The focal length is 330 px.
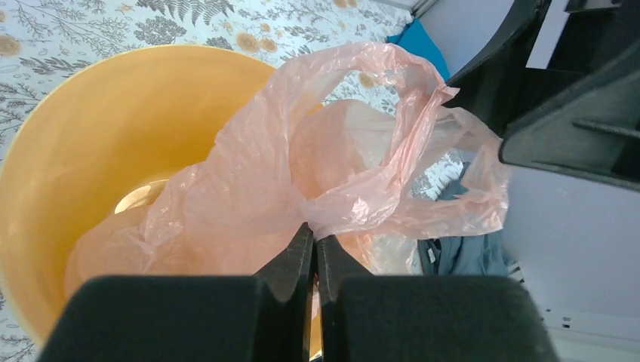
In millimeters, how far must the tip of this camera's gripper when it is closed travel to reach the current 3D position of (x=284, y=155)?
46

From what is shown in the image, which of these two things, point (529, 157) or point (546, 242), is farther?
point (546, 242)

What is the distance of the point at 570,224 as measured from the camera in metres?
0.691

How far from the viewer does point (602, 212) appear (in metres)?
0.644

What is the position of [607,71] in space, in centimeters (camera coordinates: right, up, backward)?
(12.0, 4.8, -13.5)

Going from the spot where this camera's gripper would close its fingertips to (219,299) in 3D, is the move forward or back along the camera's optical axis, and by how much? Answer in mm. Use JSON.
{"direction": "back", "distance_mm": 116}

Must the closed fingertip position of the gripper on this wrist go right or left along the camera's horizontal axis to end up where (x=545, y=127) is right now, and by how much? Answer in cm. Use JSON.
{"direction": "right", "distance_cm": 9.7}

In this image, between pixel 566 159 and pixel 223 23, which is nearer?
pixel 566 159

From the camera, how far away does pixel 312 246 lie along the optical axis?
11.5 cm

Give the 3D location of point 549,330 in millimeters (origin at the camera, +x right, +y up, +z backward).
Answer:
(528, -339, -744)

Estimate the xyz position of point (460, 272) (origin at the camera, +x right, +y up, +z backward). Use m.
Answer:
(0.272, -0.173, -0.634)

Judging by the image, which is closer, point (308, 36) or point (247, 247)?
point (247, 247)

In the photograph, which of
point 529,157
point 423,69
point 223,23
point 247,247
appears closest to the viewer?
point 529,157

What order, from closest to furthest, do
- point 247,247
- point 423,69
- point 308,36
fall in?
point 423,69 → point 247,247 → point 308,36

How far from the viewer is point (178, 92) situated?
0.810 feet

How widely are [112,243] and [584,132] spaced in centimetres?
27.2

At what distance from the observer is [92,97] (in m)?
0.195

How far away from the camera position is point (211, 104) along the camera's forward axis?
0.271 m

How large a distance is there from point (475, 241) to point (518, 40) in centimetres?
56.3

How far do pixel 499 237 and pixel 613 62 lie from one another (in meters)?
0.701

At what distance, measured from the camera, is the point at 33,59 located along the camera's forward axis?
1.270ft

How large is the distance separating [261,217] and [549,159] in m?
0.143

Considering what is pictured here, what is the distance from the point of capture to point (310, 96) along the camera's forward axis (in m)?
0.179

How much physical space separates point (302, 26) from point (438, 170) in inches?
16.81

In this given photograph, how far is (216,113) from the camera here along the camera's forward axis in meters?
0.280

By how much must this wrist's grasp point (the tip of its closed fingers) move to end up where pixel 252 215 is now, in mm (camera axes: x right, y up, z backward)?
(-37, 1, -35)

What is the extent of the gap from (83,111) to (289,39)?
488 millimetres
